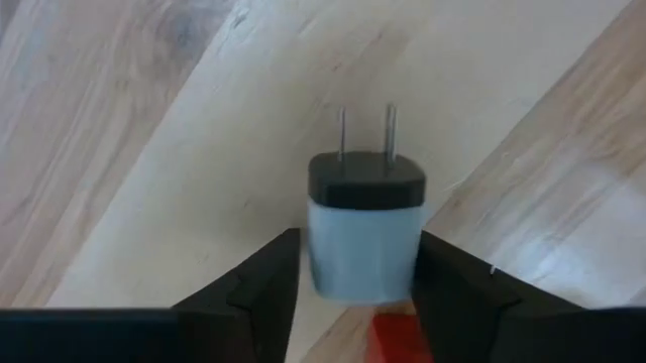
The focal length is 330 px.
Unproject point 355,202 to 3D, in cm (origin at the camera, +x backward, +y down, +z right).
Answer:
(-7.9, 0.4, 0.7)

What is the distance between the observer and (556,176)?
0.112 m

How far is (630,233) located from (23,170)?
208mm

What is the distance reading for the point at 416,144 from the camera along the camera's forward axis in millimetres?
105

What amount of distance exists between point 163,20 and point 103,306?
0.320ft

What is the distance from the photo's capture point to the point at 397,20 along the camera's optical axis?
3.67 inches

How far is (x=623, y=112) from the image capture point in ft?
0.349

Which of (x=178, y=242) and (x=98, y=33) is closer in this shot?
(x=98, y=33)

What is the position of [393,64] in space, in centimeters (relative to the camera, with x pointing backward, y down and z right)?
(-9.7, -3.6, 2.0)

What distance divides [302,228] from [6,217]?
93mm

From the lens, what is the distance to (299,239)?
0.319 feet

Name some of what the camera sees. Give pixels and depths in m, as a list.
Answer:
- unlabelled plug adapter (363, 237): 0.081 m

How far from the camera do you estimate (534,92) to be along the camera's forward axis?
0.102 meters

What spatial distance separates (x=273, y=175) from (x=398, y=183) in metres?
0.043

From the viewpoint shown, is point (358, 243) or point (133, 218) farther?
point (133, 218)

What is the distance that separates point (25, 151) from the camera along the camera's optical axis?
0.317 ft

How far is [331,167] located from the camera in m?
0.089
